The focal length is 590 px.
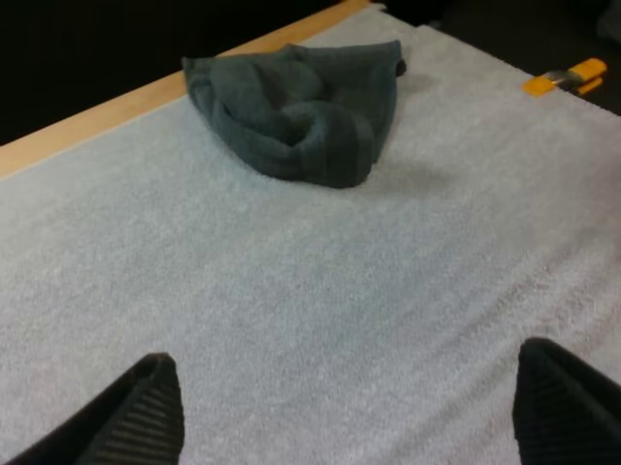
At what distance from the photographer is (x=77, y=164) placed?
0.630 m

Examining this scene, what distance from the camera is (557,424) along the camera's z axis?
0.086 meters

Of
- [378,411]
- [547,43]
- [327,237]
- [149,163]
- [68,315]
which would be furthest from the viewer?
[547,43]

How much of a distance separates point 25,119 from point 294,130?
0.368m

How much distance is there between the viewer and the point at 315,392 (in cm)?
44.9

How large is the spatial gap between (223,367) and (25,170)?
0.332 m

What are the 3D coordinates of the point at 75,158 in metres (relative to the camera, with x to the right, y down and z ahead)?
(-0.265, -0.091, 0.636)

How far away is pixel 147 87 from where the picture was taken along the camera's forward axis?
72.9 centimetres

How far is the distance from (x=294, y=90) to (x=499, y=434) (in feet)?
1.468

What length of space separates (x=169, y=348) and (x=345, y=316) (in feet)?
0.479

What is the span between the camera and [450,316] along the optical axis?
49.7 cm

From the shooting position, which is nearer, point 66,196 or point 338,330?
point 338,330

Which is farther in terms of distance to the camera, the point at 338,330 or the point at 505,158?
the point at 505,158

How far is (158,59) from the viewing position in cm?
80.2

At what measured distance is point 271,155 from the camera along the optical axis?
593 millimetres

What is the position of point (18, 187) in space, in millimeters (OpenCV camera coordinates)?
(-308, -57, 604)

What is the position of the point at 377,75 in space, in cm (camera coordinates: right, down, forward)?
(6.7, -20.8, 73.0)

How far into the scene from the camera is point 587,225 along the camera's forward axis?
0.568 m

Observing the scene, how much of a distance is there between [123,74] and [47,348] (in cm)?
43.4

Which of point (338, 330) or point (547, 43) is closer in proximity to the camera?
point (338, 330)

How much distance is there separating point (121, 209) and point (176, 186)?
0.192 feet

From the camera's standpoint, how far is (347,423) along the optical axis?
43.2 cm

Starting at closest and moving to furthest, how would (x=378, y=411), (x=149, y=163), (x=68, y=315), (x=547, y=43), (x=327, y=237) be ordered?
(x=378, y=411), (x=68, y=315), (x=327, y=237), (x=149, y=163), (x=547, y=43)
